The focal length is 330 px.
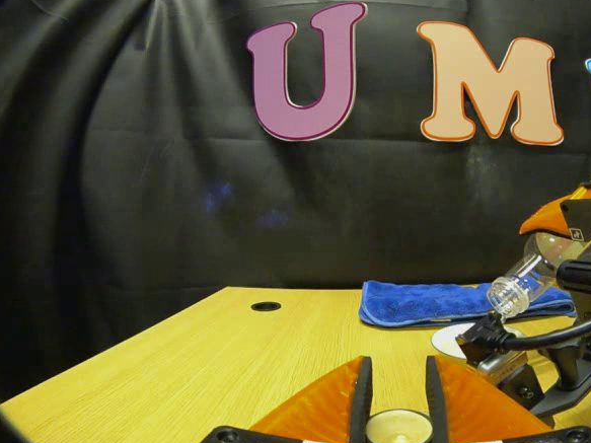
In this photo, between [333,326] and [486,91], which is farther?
[486,91]

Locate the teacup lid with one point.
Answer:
(398, 432)

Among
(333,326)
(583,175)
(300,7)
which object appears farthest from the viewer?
(300,7)

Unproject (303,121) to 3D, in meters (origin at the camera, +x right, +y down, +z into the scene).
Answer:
(0.007, -0.223, 0.617)

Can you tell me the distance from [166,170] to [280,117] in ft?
0.959

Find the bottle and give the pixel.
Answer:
[518, 288]

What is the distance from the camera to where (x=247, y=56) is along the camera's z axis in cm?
66.5

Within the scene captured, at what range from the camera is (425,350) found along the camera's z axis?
0.332 m

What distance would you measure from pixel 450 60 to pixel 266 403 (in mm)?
729

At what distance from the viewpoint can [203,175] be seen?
70.4 centimetres

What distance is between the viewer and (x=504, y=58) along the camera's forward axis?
1.728 ft

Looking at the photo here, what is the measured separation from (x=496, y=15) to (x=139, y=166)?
924 mm

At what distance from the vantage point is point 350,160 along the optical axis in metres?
0.626

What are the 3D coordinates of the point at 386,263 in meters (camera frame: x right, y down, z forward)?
(0.183, 0.097, 0.637)

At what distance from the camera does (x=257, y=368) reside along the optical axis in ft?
1.056

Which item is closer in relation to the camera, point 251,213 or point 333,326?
point 333,326

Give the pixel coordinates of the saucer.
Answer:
(450, 341)

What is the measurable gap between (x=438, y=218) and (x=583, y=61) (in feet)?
2.040

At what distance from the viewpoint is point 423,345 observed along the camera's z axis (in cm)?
34.7

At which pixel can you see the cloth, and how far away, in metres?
[432,301], 0.410 metres

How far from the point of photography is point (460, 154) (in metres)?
0.569
